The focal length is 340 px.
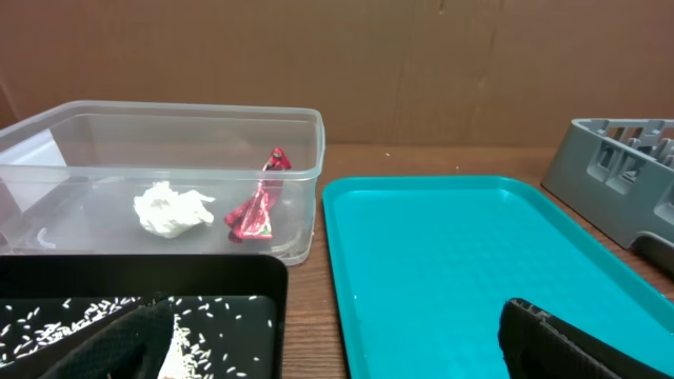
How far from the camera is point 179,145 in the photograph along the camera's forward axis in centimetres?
44.2

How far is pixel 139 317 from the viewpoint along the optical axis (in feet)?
0.261

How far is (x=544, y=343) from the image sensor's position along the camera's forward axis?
0.076 metres

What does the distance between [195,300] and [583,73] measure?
27.53 inches

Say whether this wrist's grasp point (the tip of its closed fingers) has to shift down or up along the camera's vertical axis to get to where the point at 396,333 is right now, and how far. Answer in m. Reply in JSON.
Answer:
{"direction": "down", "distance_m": 0.083}

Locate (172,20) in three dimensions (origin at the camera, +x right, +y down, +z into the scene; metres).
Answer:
(-0.242, -0.248, 0.494)

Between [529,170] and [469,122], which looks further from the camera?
[469,122]

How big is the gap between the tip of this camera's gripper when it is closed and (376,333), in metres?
0.204

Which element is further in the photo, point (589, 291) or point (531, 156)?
point (531, 156)

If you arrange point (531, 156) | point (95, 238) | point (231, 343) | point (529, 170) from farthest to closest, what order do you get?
point (531, 156)
point (529, 170)
point (95, 238)
point (231, 343)

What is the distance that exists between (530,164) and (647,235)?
232 millimetres

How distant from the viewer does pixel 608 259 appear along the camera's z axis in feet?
1.196

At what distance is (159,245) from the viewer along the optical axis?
0.337m

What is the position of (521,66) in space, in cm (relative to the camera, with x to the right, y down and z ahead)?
(31.2, -21.1, 57.8)

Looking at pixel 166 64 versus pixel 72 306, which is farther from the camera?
pixel 166 64

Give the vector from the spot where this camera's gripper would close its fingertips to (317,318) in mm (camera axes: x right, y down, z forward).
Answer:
(-17, 75, 196)

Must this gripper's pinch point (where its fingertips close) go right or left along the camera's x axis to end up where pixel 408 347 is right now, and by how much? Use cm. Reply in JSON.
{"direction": "right", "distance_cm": 5.6}

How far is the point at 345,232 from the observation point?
1.291 feet

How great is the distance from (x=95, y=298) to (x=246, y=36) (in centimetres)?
40.1

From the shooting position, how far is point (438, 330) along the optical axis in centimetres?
28.6

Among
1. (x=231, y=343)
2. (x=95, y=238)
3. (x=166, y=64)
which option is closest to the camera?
(x=231, y=343)

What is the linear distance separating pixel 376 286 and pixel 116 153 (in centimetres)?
37.0

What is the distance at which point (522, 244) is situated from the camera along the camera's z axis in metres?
0.393

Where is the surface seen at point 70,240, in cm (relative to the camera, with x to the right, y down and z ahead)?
(-25.8, 4.8, 32.5)

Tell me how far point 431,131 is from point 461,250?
0.303 m

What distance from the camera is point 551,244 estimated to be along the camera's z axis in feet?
1.299

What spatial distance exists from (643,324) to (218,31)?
0.612 m
